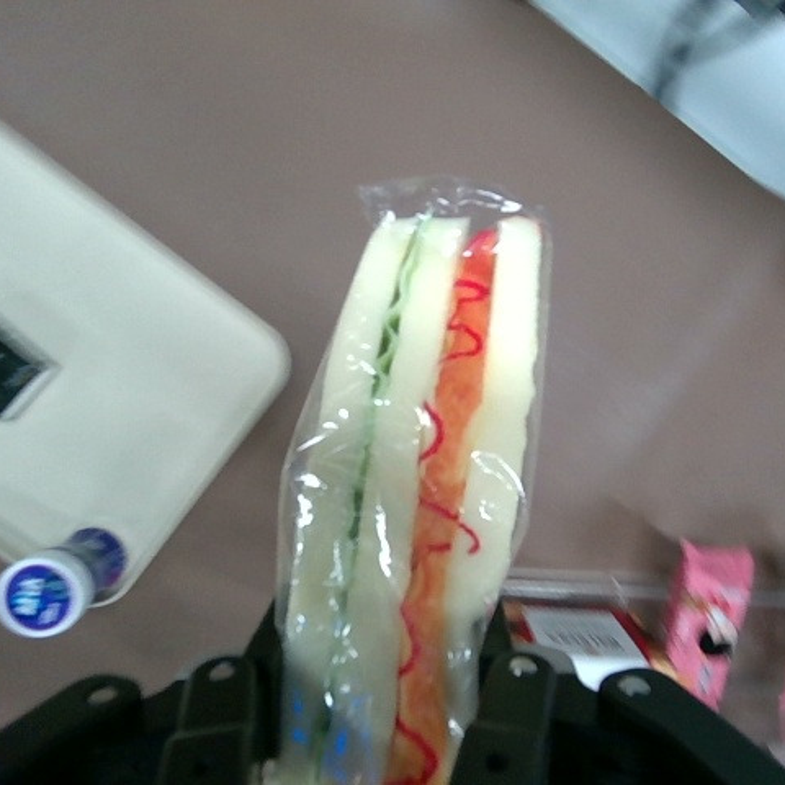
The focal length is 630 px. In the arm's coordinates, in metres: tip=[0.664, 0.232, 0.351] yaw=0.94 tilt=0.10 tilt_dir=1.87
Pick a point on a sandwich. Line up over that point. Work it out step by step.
Sandwich: at (416, 491)
Going straight down, the gripper lands at: (392, 609)
Gap right in the picture ≈ 0.007 m
Gap up in the picture ≈ 0.033 m
Picture right, in the arm's axes = (cos(yaw), sin(yaw)) = (cos(0.94), sin(0.94)) = (0.590, 0.808)
Picture up, in the arm's axes = (-sin(yaw), cos(yaw)) = (-0.808, 0.590)
Move = gap right × picture right + gap up × picture up = 0.007 × (0.590, 0.808) + 0.033 × (-0.808, 0.590) = (-0.023, 0.025) m
New position = tip + move = (0.664, 0.232) + (-0.023, 0.025) = (0.641, 0.257) m
Distance to move = √((-0.023)² + 0.025²) = 0.034 m
Lined up already (within 0.02 m)? 0.034 ≥ 0.02, so no
